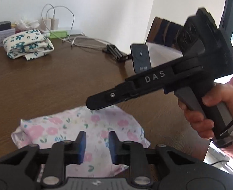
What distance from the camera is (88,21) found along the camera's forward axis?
2.742 ft

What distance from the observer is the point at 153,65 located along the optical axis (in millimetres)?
874

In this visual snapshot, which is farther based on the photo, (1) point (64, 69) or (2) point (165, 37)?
(2) point (165, 37)

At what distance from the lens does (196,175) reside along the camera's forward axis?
0.200 ft

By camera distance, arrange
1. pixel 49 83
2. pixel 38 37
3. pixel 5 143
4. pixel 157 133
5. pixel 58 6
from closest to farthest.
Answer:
pixel 5 143
pixel 157 133
pixel 49 83
pixel 38 37
pixel 58 6

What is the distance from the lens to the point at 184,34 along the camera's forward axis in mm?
204

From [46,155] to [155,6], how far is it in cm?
141.0

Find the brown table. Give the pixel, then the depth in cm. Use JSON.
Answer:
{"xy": [55, 83], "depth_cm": 34.4}

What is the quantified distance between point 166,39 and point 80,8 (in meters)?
0.55

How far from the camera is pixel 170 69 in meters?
0.15

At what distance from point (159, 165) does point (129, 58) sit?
43.3cm

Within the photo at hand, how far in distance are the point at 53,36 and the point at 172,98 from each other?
22.02 inches

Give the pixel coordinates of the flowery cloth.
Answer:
(81, 127)

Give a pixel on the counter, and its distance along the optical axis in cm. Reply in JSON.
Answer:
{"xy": [35, 93], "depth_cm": 29.5}

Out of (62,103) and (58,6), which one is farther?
(58,6)

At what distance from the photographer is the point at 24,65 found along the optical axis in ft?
1.26

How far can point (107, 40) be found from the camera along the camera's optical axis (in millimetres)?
1026

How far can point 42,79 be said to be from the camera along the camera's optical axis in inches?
13.55

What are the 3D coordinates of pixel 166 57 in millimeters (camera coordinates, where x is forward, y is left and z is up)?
(804, -276, 200)

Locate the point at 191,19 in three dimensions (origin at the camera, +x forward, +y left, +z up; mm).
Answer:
(165, -98, 95)
